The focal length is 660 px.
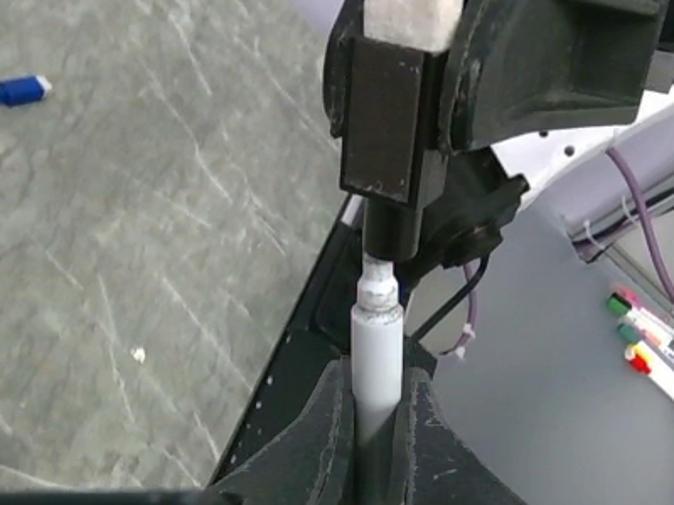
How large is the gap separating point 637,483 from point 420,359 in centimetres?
29.0

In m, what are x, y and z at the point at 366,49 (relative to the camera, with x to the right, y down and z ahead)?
(0.004, -0.026, 0.087)

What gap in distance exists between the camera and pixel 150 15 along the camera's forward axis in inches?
22.20

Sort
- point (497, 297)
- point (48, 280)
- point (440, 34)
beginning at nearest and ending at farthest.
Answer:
point (440, 34) < point (48, 280) < point (497, 297)

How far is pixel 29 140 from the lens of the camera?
439 millimetres

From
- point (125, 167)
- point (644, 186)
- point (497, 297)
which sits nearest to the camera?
point (125, 167)

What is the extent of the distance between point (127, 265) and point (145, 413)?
9.7 cm

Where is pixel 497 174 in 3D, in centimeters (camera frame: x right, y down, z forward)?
(11.0, -5.4, 44.8)

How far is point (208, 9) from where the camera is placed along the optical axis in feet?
2.007

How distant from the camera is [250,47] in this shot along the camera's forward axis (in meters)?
0.618

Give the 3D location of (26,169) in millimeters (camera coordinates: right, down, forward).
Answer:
(-187, -50, 426)

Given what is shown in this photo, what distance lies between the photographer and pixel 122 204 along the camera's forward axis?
0.453 metres

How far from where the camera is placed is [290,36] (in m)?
0.665

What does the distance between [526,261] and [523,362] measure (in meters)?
0.138

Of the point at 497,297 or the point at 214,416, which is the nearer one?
the point at 214,416

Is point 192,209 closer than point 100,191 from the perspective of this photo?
No

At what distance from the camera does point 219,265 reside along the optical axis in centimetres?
47.2

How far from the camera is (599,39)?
5.29 inches

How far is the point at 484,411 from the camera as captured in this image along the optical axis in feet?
1.778

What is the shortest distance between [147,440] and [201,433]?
1.28 inches

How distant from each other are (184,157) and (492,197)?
22.7cm

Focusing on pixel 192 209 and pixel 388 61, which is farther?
pixel 192 209
